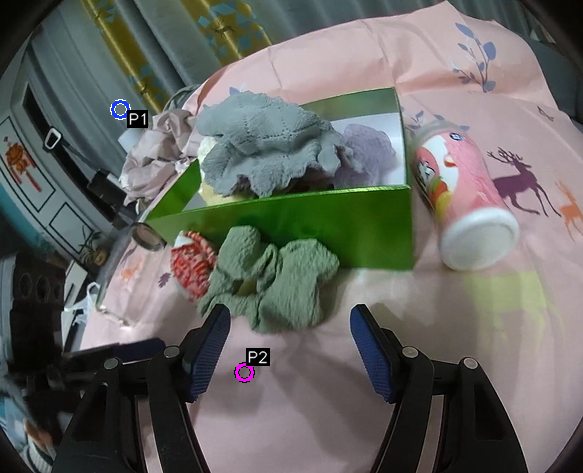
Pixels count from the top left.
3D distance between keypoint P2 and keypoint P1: 148.5 centimetres
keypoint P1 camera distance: 83.4 centimetres
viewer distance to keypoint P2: 13.8 centimetres
